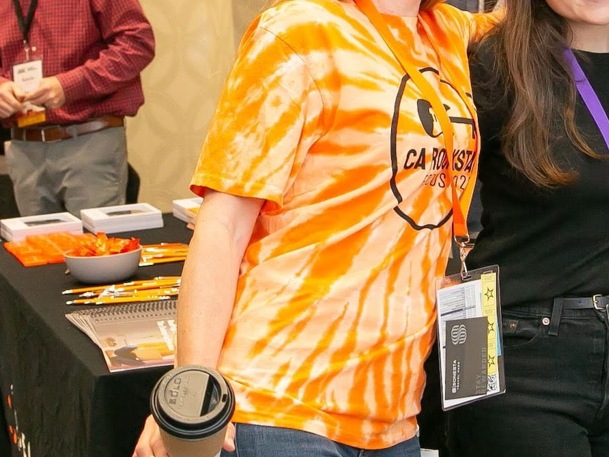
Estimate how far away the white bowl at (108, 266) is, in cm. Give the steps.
Opposite edges: (65, 264), (140, 257)
Actual span ≈ 16.5 cm
Apparent span = sqrt((140 - 65)^2 + (264 - 257)^2) = 75 px
Focal length ≈ 1240 px
Distance = focal length * actual span / apparent span = 1240 * 16.5 / 75 = 272.8 cm
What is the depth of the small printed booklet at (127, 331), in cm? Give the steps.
Opposite edges: (66, 317), (176, 306)
Actual span ≈ 20.4 cm
Apparent span = sqrt((176 - 66)^2 + (317 - 306)^2) = 111 px
Distance = focal length * actual span / apparent span = 1240 * 20.4 / 111 = 227.9 cm
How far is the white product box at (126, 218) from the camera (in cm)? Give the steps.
Opposite edges: (83, 223), (162, 214)
Actual span ≈ 21.2 cm
Apparent span = sqrt((162 - 83)^2 + (223 - 214)^2) = 80 px
Distance = focal length * actual span / apparent span = 1240 * 21.2 / 80 = 328.6 cm
